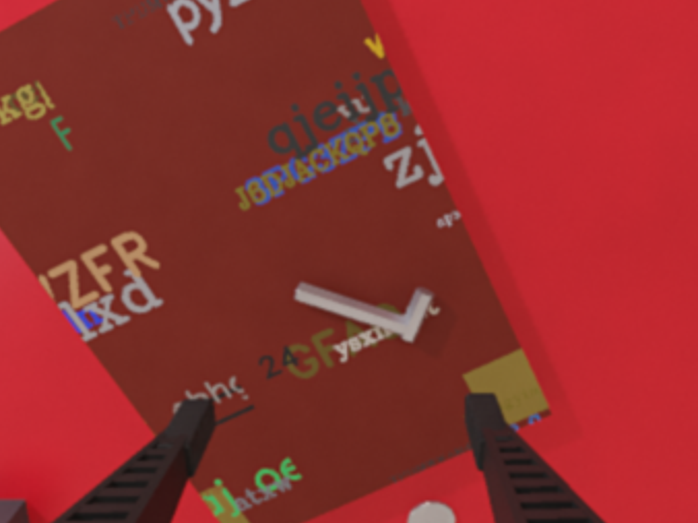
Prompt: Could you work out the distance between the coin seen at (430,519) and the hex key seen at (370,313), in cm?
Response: 10.8 cm.

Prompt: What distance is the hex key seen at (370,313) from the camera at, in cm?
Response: 19.0 cm.

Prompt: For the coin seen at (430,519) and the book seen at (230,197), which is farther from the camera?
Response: The coin.

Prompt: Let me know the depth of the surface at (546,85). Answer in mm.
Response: 177 mm.

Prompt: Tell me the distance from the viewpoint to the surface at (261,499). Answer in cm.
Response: 22.5 cm.

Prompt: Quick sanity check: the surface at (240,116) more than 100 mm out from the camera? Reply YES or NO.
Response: YES.

